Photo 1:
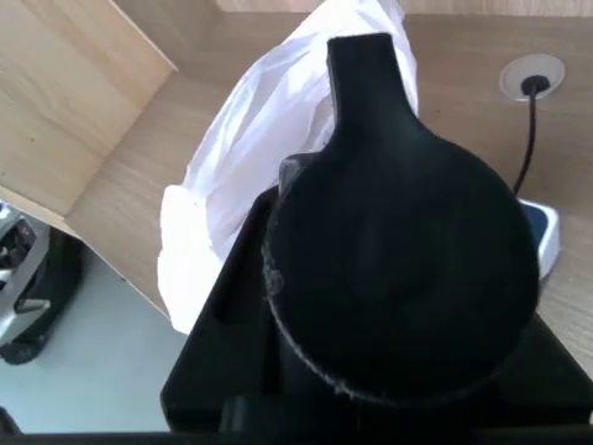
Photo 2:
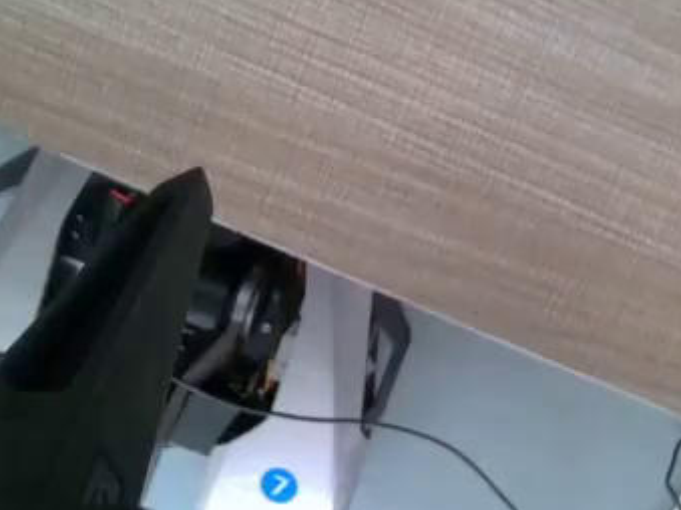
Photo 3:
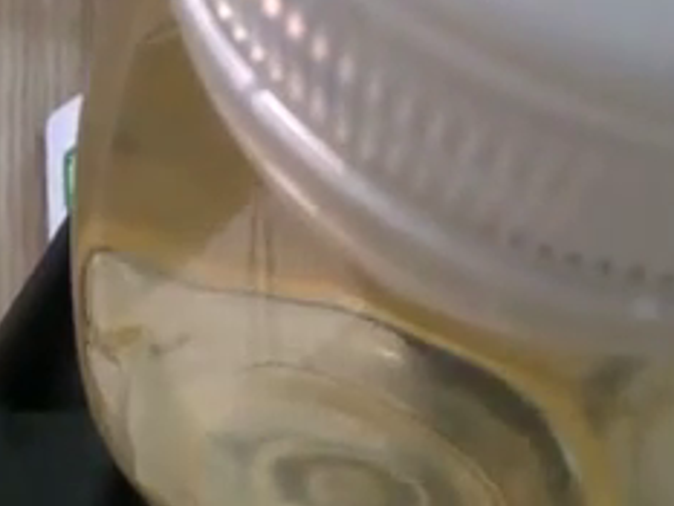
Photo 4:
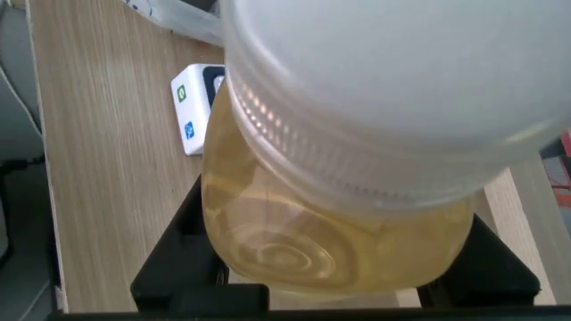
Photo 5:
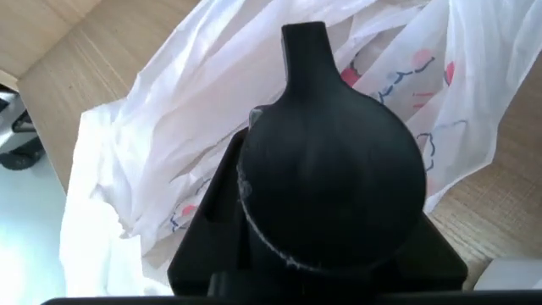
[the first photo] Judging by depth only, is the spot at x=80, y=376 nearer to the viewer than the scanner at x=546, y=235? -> No
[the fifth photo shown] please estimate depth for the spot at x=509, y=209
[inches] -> Approximately 7.1 in
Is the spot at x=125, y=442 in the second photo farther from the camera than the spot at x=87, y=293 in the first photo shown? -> No
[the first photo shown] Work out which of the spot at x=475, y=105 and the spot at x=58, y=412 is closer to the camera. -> The spot at x=475, y=105
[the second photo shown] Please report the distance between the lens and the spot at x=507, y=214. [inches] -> Approximately 11.0 in
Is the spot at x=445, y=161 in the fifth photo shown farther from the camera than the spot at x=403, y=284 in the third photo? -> Yes
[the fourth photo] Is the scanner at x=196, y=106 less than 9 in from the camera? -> No
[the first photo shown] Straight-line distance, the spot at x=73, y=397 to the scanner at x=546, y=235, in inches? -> Approximately 68.3 in
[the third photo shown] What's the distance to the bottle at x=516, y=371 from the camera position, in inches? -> Approximately 2.7 in
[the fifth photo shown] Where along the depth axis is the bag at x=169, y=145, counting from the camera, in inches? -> Approximately 9.6 in
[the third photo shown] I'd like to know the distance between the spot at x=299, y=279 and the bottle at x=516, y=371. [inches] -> Approximately 0.7 in
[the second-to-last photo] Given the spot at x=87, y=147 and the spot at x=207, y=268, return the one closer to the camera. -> The spot at x=207, y=268
